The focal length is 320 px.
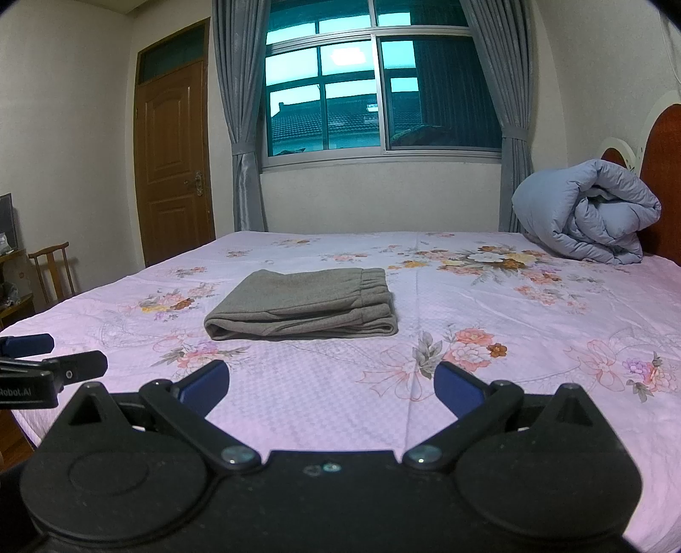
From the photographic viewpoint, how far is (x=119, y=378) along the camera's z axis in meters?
0.357

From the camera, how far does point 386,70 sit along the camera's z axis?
1709 millimetres

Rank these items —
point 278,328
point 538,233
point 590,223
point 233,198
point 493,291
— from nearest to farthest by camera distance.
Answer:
point 278,328, point 493,291, point 590,223, point 538,233, point 233,198

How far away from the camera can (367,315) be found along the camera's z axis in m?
0.482

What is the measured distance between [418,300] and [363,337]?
0.174m

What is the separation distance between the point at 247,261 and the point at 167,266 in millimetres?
307

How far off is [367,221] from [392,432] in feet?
5.850

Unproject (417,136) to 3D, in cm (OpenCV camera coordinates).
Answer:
(52.7, -98.8, 181.1)

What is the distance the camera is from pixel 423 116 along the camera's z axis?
69.24 inches

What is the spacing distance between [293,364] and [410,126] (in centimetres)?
189.1

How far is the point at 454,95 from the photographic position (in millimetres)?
1655

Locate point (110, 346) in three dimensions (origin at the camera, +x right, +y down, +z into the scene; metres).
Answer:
(-0.403, 0.101, 0.461)

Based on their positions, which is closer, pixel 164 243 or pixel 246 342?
pixel 246 342

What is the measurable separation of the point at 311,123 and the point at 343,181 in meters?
0.489

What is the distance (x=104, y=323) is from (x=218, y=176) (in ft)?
5.818

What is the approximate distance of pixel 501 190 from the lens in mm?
1693

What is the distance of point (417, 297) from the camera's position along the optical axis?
2.002 feet

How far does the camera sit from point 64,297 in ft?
5.241

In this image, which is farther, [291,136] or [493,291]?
[291,136]

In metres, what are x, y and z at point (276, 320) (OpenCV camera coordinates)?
(-0.088, 0.045, 0.474)

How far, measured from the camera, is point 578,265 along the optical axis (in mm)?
757

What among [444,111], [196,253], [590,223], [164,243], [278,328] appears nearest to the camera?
[278,328]

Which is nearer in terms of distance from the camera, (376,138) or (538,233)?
(538,233)
